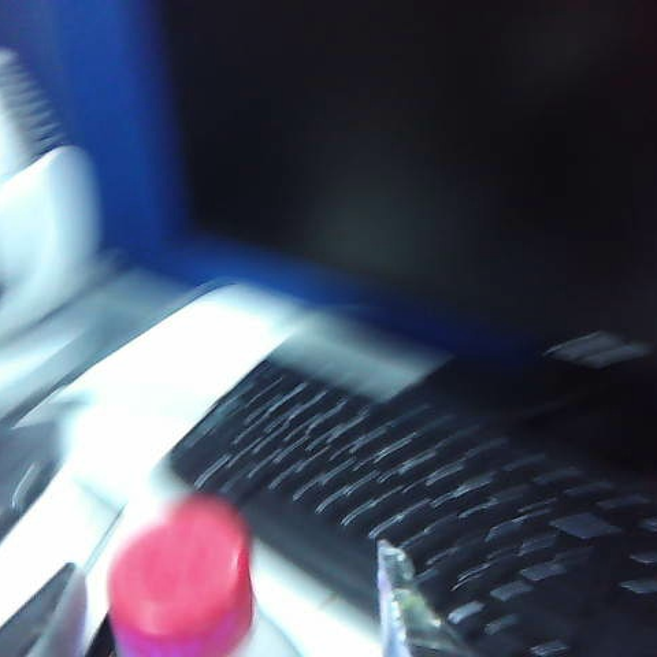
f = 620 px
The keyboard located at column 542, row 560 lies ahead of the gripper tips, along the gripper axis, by 17.0 centimetres.
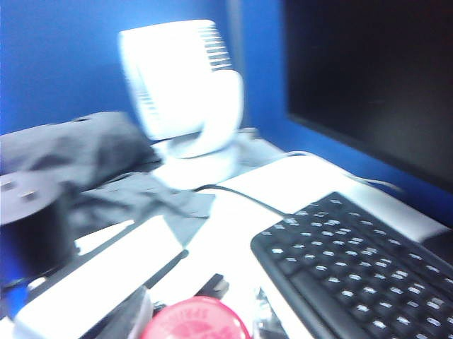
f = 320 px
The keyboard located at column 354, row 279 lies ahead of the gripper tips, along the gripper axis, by 15.1 centimetres.
